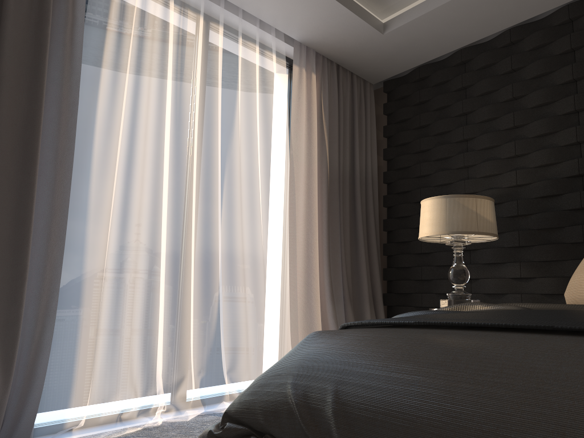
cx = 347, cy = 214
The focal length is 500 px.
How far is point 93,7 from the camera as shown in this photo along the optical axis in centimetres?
251

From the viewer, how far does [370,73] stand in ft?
13.7

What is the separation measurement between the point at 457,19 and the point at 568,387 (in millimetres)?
3013

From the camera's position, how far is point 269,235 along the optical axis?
3.35 meters

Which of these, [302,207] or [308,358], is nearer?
[308,358]

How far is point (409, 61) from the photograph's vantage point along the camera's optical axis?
3.96m

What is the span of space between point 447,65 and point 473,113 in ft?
1.60

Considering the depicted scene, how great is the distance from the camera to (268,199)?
3369 mm

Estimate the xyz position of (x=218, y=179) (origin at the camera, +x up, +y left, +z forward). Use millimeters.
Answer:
(202, 763, 2979)

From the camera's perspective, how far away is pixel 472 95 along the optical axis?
11.9ft

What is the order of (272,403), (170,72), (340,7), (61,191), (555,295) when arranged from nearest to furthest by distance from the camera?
(272,403) → (61,191) → (170,72) → (555,295) → (340,7)

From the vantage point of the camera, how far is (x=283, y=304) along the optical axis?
11.1ft

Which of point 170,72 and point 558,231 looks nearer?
point 170,72

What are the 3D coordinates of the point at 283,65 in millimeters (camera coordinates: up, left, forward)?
(1055, 455, 3572)

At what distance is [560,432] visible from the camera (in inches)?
29.7

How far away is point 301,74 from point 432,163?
1.18 metres

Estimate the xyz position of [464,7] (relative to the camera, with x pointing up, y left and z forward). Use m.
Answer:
(1.32, -0.75, 3.20)

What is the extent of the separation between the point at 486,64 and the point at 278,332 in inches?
92.4

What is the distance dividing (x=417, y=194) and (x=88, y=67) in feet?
7.76

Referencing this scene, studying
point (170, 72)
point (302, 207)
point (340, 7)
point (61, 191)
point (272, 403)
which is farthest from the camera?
point (302, 207)

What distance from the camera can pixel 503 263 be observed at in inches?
129

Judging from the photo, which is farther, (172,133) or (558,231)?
(558,231)

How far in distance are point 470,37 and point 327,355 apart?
2969 mm
